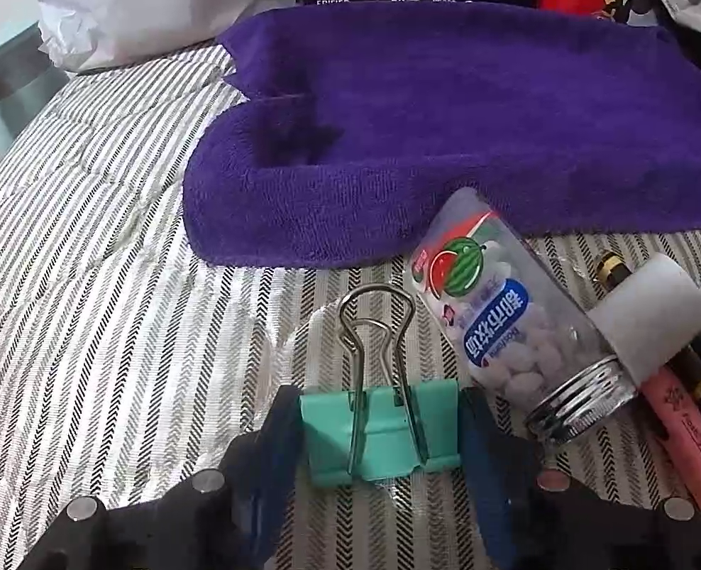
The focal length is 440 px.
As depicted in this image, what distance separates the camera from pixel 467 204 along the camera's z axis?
12.6 cm

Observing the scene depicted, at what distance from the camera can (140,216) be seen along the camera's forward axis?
186 millimetres

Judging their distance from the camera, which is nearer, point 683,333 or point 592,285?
point 683,333

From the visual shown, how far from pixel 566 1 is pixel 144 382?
41.4 cm

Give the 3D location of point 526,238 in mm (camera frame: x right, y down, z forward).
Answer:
(68, -18, 160)

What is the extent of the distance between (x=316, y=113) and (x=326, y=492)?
0.18 metres

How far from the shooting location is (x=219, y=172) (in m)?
0.14

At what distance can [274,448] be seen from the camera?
8.9 cm

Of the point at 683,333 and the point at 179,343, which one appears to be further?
the point at 179,343

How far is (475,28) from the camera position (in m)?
0.27

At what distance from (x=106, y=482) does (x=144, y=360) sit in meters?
0.04

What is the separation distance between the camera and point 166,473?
0.11 metres

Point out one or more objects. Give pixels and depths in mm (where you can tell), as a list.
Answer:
- purple towel (479,129): 207 mm
- green binder clip (383,434): 109 mm
- pink highlighter (699,456): 93 mm
- white tape roll (649,310): 99 mm
- clear candy bottle (507,314)
- striped bed (53,335): 146 mm

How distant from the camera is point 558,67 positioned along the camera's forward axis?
265mm

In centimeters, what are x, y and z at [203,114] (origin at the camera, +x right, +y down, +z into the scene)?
(-9.0, -10.2, 23.8)

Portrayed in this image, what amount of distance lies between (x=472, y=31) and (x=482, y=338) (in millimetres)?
262

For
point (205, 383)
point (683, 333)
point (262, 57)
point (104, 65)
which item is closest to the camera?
point (683, 333)

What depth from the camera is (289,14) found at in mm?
255
